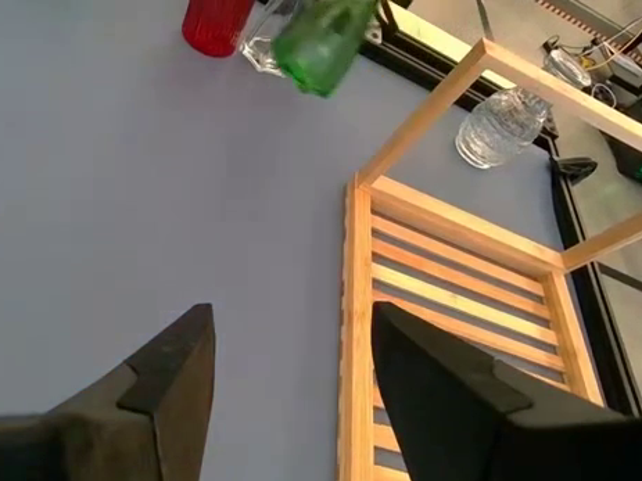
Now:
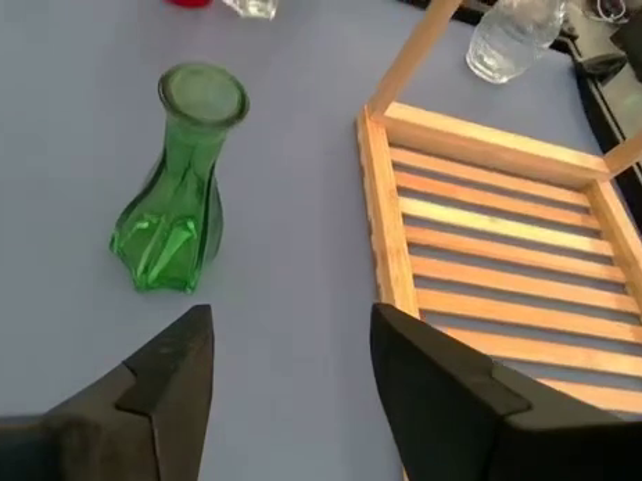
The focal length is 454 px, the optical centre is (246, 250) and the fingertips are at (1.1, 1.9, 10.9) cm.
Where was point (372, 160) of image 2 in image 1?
[354, 224]
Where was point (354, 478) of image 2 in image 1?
out of view
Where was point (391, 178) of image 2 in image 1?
[369, 244]
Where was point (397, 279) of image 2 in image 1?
[358, 339]
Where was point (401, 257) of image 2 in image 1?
[365, 319]
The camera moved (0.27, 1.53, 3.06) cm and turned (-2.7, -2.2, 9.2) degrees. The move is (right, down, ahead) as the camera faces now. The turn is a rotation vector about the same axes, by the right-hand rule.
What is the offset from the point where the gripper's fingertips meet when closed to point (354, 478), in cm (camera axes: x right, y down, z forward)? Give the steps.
In image 1: out of view, so can't triangulate
Depth ≈ 23.7 cm
Right of the camera = (x - centre x) * depth / focal length = (354 - 246) * 23.7 / 454 = 5.6 cm
Down from the camera = (y - centre y) * depth / focal length = (478 - 250) * 23.7 / 454 = 11.9 cm
Offset = (right, down, depth) - fingertips = (5.6, 11.9, 23.7) - (1.1, 1.9, 10.9) = (4.5, 10.0, 12.8) cm
Would closing now pinch that exact spot? no
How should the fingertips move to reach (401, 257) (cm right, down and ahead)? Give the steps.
In image 1: (365, 319)
Lens distortion: small
Without the rotation = (365, 319) rotated by (2.7, 2.2, -9.2) degrees = (391, 277)
Disparity in y = 277 - 257 = 20 px
Pixels from centre = 277 - 250 = 27 px
Depth = (focal length * move down - pixels from centre * move ahead) / disparity = (454 * 1.53 - 27 * 3.06) / 20 = (694.62 - 82.62) / 20 = 612 / 20 = 30.6 cm
Right of the camera = (x - centre x) * depth / focal length = (401 - 246) * 30.6 / 454 = 10.4 cm
Down from the camera = (y - centre y) * depth / focal length = (257 - 250) * 30.6 / 454 = 0.5 cm
Offset = (right, down, depth) - fingertips = (10.4, 0.5, 30.6) - (1.1, 1.9, 10.9) = (9.3, -1.4, 19.7) cm
Would closing now pinch that exact spot? no
